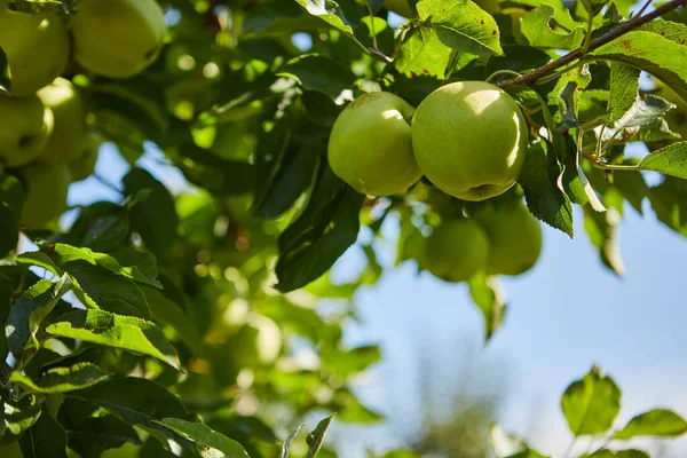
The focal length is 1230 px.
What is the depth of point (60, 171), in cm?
108.0
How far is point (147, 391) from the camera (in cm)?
86.3
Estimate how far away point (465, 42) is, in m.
0.833
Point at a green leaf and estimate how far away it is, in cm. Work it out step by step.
Location: (117, 333)
Edge pixels: (50, 324), (173, 347)
Span in pixels = sqrt((173 - 50)^2 + (347 - 324)^2) = 125 px
Actual span: about 7.4 cm
Depth = focal length * actual span / span in pixels = 1230 * 7.4 / 125 = 72.8 cm
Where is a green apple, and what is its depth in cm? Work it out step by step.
Location: (470, 140)
Edge pixels: (440, 87), (500, 192)
Span in pixels = sqrt((500 - 440)^2 + (192 - 87)^2) = 121 px
Actual span: about 7.9 cm
Depth = focal length * actual span / span in pixels = 1230 * 7.9 / 121 = 80.3 cm
